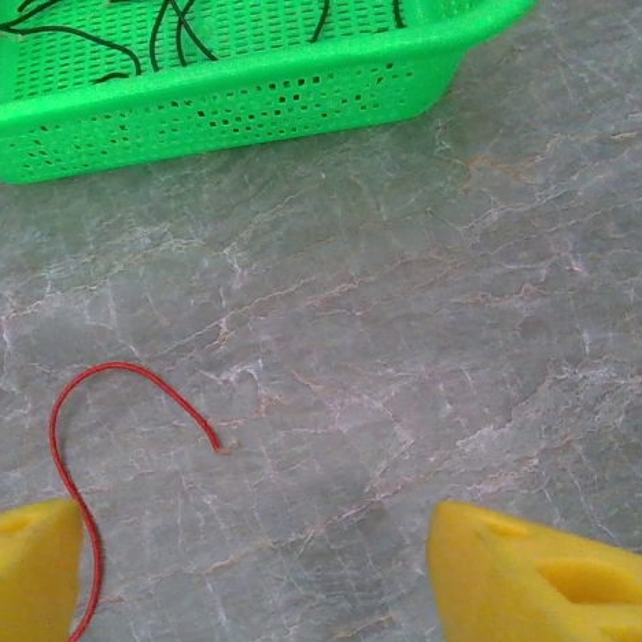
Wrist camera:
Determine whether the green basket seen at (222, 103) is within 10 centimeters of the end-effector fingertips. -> no
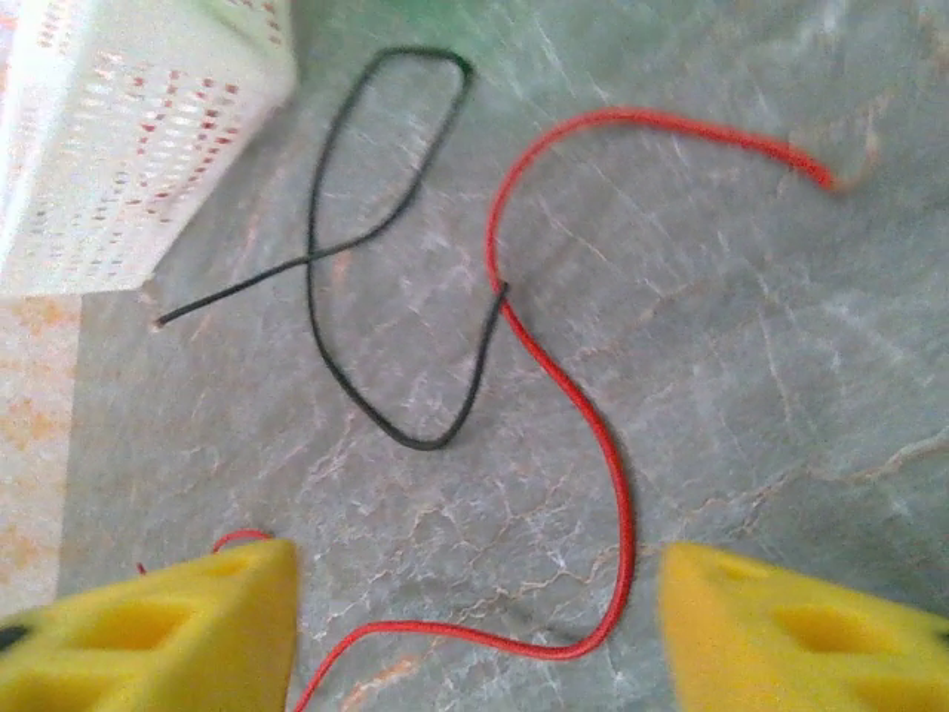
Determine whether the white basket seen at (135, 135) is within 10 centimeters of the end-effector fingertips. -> no
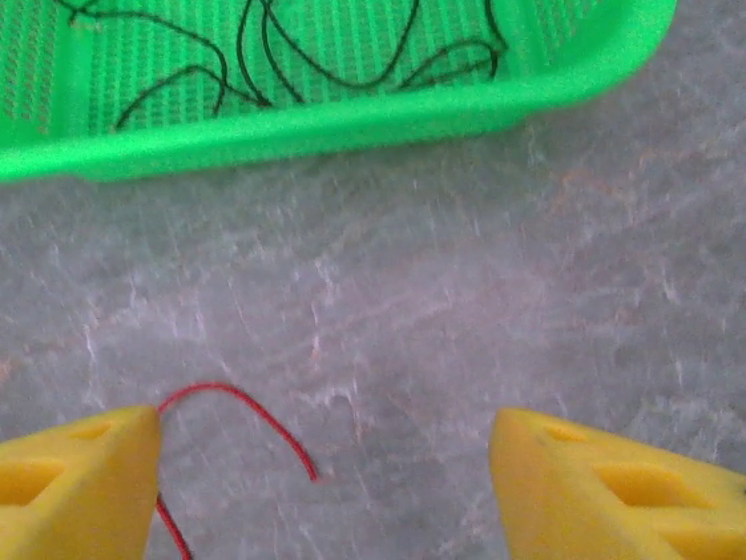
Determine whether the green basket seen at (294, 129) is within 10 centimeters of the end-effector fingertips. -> no
